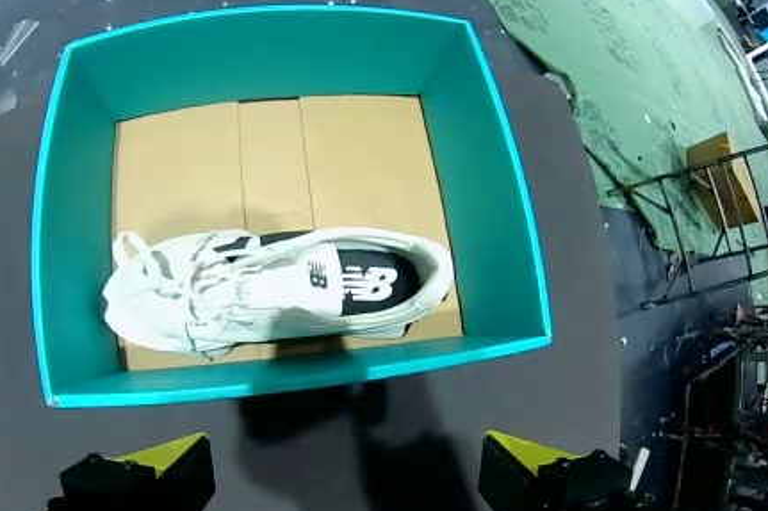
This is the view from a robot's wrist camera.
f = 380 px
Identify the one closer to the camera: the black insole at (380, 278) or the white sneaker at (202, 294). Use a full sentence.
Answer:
Of the two, the black insole at (380, 278) and the white sneaker at (202, 294), the one nearest the camera is the white sneaker.
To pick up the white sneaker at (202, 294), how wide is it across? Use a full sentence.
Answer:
A grasp on the white sneaker at (202, 294) requires a jaw opening of about 7.5 cm.
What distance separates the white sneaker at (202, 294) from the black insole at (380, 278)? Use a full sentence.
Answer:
The vector from the white sneaker at (202, 294) to the black insole at (380, 278) has a length of 14.9 cm.
